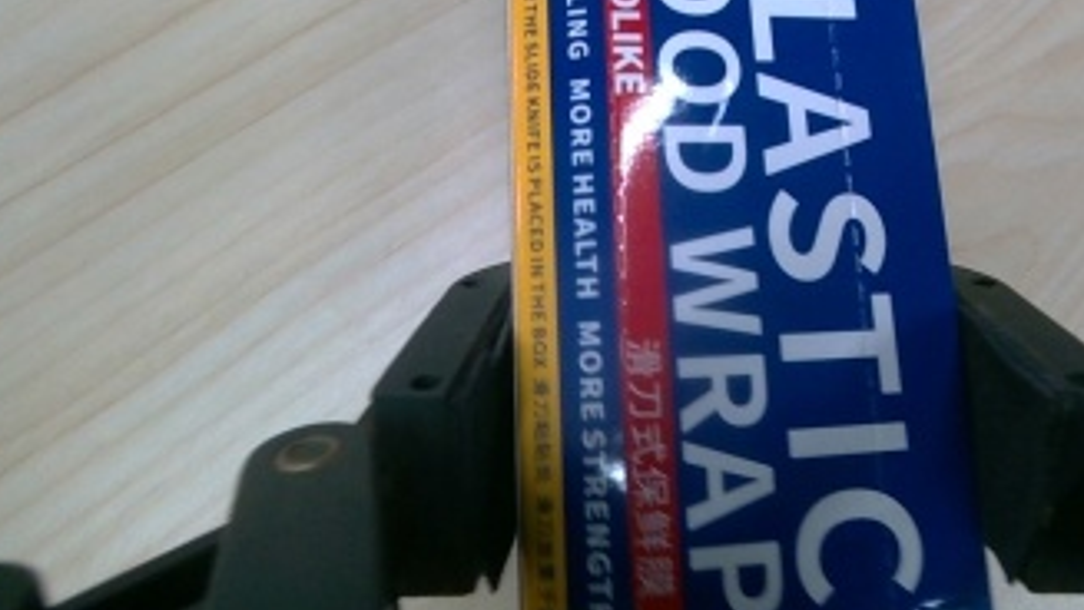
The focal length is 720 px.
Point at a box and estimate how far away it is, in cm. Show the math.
Location: (747, 508)
Edge pixels: (517, 273), (947, 261)
Apparent size = √((947 - 517)² + (273 - 261)²) = 430 px
Real size ≈ 5.3 cm
Distance = focal length × real size / apparent size = 720 × 5.3 / 430 = 8.9 cm
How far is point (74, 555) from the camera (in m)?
0.115
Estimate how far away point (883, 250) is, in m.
0.089
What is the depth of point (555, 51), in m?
0.090
